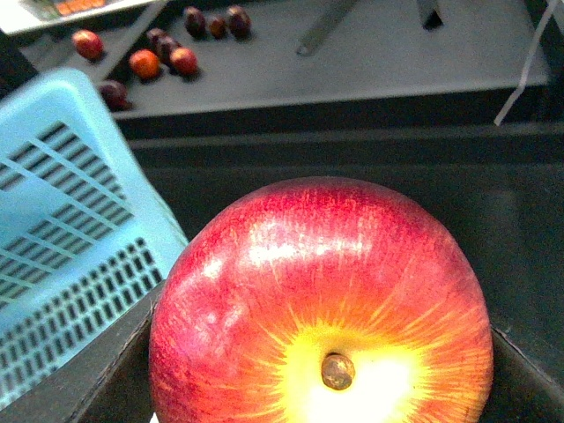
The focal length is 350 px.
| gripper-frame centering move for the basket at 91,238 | Left: 22.9cm, down: 15.4cm |
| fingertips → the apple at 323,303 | 4.1cm |
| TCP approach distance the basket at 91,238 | 25.8cm |
